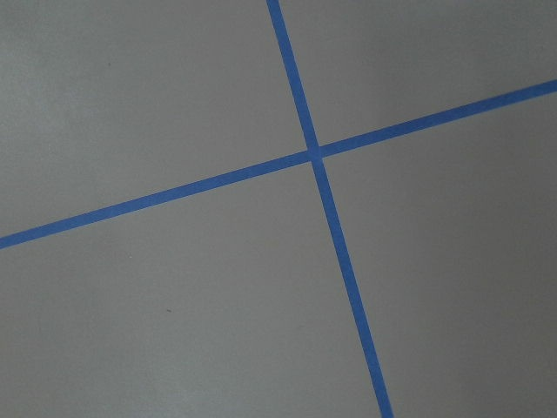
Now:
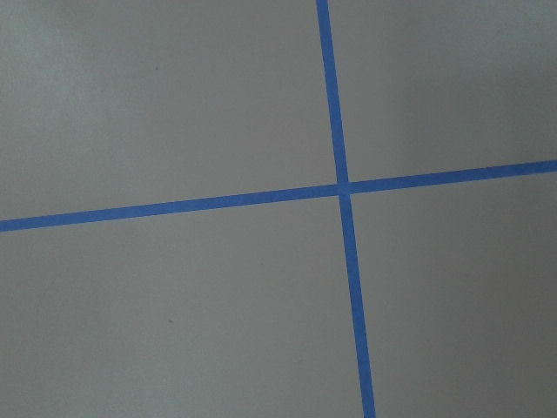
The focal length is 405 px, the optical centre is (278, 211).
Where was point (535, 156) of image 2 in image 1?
[500, 89]
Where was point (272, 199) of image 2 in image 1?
[247, 176]
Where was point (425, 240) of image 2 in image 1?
[402, 191]
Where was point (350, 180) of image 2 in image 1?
[320, 144]
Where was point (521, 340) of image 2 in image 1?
[511, 273]
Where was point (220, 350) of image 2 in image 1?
[221, 330]
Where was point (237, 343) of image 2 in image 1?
[236, 321]
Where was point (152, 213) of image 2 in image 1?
[132, 210]
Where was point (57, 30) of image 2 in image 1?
[4, 42]
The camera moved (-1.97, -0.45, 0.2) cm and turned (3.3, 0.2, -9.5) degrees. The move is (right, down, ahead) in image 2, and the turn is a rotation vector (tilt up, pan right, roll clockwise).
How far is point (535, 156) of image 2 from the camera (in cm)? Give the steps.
Same point in image 1: (500, 89)
Lens distortion: small
Corrected for the turn = (500, 89) rotated by (-3.3, -0.2, 9.5) degrees = (510, 151)
Parallax in x = 510 − 535 = -25 px
Pixels from centre = 510 − 278 = 232 px
Depth = (focal length × move right − pixels from centre × move ahead) ÷ parallax = (405 × (-1.97) − 232 × 0.2) ÷ (-25) = (-797.85 − 46.4) ÷ (-25) = -844.25 ÷ (-25) = 33.8 cm
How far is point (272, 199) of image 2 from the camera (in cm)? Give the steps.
Same point in image 1: (247, 176)
Lens distortion: small
Corrected for the turn = (247, 176) rotated by (-3.3, -0.2, 9.5) degrees = (250, 195)
Parallax in x = 250 − 272 = -22 px
Pixels from centre = 250 − 278 = -28 px
Depth = (focal length × move right − pixels from centre × move ahead) ÷ parallax = (405 × (-1.97) − (-28) × 0.2) ÷ (-22) = (-797.85 − (-5.6)) ÷ (-22) = -792.25 ÷ (-22) = 36.0 cm
